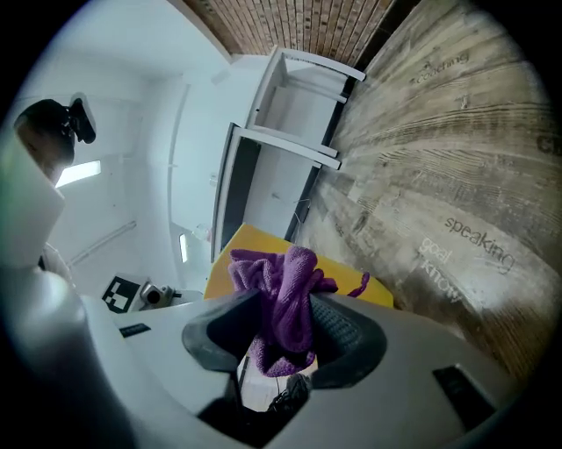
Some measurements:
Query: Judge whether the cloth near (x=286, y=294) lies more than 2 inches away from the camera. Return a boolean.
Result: true
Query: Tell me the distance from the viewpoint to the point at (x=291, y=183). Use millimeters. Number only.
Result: 1550
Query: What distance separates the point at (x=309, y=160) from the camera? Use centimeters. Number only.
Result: 142.2
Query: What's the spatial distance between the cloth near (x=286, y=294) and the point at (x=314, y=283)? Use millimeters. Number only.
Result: 24
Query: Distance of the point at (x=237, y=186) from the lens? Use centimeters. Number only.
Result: 109.7
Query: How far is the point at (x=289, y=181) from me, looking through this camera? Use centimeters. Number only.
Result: 154.1
